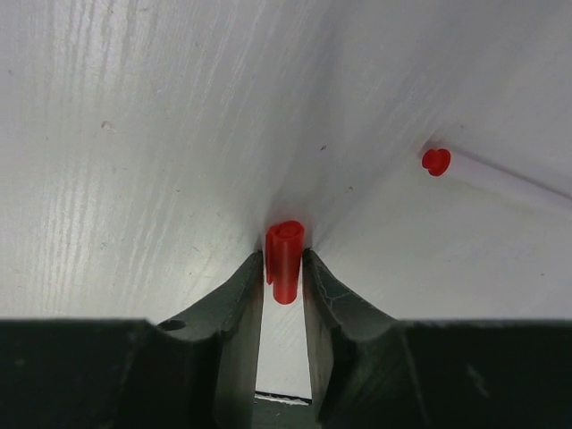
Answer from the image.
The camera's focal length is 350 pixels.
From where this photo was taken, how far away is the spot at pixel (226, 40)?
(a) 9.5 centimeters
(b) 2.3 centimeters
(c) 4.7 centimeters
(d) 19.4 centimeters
a
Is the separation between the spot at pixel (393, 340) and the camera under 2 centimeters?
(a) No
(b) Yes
a
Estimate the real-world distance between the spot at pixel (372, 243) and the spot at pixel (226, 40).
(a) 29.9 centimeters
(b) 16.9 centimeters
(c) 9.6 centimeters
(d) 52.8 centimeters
c
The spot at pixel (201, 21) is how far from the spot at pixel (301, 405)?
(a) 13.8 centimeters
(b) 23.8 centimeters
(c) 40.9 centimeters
b
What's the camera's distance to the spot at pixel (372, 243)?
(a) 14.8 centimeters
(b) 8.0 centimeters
a
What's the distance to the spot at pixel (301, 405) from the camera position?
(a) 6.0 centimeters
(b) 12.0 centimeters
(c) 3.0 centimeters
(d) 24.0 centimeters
d
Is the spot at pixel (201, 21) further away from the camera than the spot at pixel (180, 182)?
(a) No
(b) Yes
a
